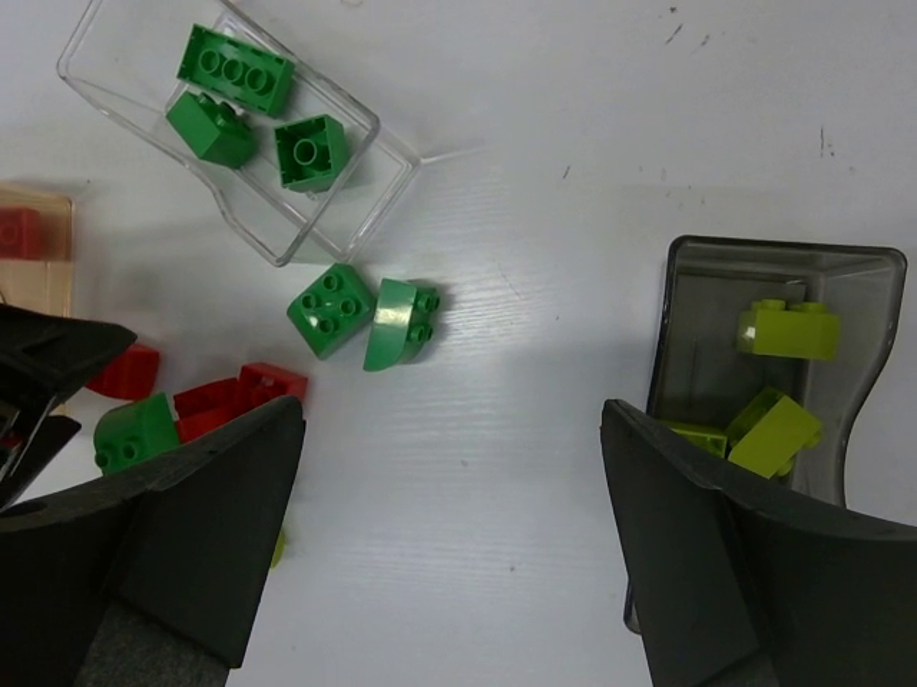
Input: If the picture loses rows of pixels from its bottom, does the green brick @ column 218, row 136 outlast the yellow-green brick @ column 781, row 329?
Output: yes
Input: If the gripper needs to reach the green lego @ column 333, row 308, does it go left or right from the camera's viewpoint?
Output: left
Input: Sliding the green lego @ column 333, row 308 straight sideways in the image until it meets the yellow-green brick @ column 781, row 329, which direction would it travel: left or right?
Output: right
Input: In this photo, which way should my eyes move to go from the yellow-green brick @ column 781, row 329 to the green brick @ column 218, row 136, right or left?
Output: left
